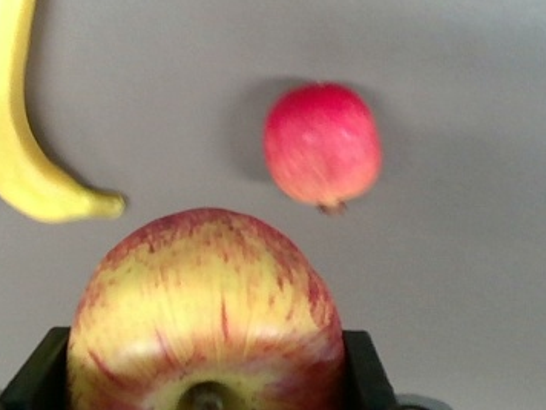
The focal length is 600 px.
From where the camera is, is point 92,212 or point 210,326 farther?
point 92,212

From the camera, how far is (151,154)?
1.385 ft

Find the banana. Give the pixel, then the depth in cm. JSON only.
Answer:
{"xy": [3, 103], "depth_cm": 36.8}

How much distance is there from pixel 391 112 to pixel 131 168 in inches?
7.50

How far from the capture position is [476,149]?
1.425 feet

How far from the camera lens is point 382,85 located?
0.413m

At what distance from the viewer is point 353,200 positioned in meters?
0.443

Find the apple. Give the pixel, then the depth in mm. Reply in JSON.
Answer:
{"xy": [206, 366], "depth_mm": 126}

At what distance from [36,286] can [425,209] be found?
0.987 ft

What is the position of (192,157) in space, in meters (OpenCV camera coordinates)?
(-0.058, -0.035, 0.425)

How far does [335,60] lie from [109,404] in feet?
1.054

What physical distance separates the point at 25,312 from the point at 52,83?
0.601 feet

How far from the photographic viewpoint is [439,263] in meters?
0.466

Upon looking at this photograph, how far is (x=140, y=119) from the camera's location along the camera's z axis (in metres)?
0.412

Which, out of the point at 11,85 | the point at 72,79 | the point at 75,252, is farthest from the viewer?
the point at 75,252

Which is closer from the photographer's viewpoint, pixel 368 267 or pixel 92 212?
pixel 92 212

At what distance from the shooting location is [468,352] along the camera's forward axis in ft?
1.628

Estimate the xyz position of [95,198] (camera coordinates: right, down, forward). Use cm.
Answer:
(-12.6, -0.5, 41.7)

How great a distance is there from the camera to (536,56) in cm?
41.2
